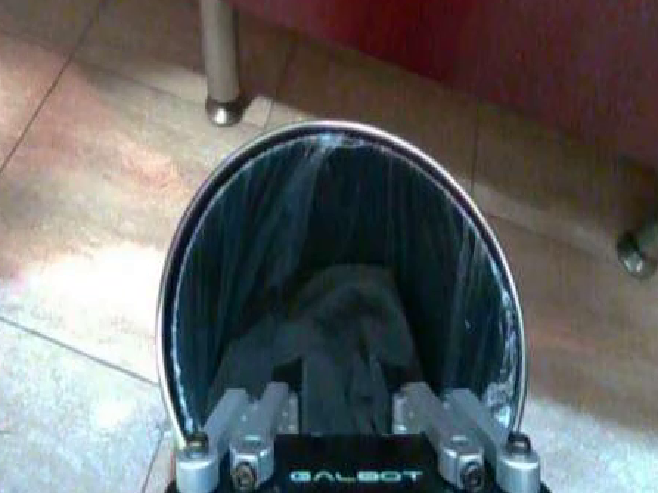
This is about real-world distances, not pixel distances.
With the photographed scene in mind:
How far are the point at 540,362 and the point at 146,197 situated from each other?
0.526 metres

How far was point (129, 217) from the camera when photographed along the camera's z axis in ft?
1.995

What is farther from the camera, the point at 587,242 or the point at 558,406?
the point at 587,242

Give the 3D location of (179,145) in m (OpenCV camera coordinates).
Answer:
(-0.209, -0.105, 0.660)

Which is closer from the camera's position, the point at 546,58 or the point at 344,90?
the point at 546,58

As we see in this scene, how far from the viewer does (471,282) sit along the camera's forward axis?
0.344 meters

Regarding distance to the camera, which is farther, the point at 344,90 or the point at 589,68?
the point at 344,90

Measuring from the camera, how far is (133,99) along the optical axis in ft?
2.229

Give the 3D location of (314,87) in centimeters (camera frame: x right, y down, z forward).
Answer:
(-2.2, -18.1, 72.8)

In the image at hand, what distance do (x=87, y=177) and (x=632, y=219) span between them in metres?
0.767

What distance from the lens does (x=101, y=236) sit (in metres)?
0.592

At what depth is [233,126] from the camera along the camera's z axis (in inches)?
27.00

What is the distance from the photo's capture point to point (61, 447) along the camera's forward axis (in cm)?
49.5

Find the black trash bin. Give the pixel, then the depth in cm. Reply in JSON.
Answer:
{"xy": [341, 133], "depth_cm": 34.4}

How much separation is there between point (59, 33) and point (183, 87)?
20.5 centimetres

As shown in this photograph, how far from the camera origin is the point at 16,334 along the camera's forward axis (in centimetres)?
53.4

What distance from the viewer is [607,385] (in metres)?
0.604

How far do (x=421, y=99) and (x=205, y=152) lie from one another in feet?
1.088
